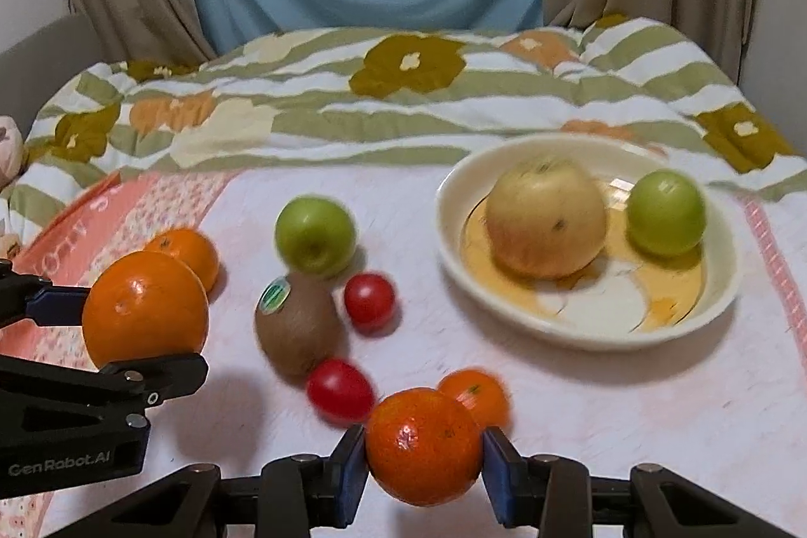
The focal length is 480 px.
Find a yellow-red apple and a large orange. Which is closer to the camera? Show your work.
Yellow-red apple: pixel (548, 220), depth: about 24.0 cm
Large orange: pixel (144, 308), depth: about 16.7 cm
Comparison: 16.7 < 24.0
Answer: large orange
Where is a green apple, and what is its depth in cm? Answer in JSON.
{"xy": [664, 220], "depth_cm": 25.2}
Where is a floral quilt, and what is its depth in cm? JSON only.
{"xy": [350, 100], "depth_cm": 86.6}
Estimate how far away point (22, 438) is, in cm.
8.6
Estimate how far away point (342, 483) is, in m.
0.102
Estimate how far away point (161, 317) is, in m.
0.171
